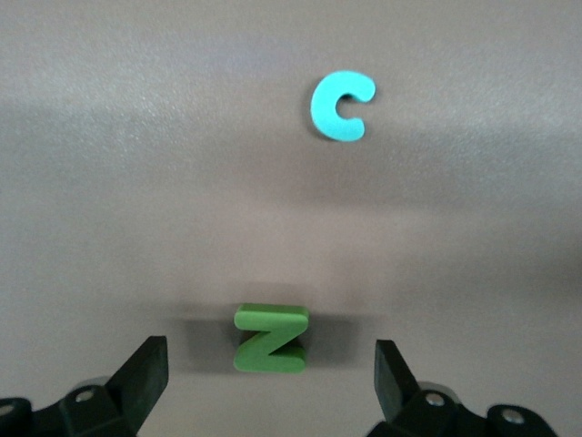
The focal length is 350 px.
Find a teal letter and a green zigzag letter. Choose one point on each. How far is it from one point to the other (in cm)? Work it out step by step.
Teal letter: at (340, 84), depth: about 12.8 cm
Green zigzag letter: at (265, 352), depth: about 15.4 cm
Offset in the image plane: about 11.1 cm
Depth offset = 15.4 - 12.8 = 2.6 cm
Distance = sqrt(offset in the image plane^2 + depth offset^2) = sqrt(11.1^2 + 2.6^2) = 11.4 cm
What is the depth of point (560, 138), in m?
0.139
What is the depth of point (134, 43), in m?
0.132
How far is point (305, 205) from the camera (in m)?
0.146
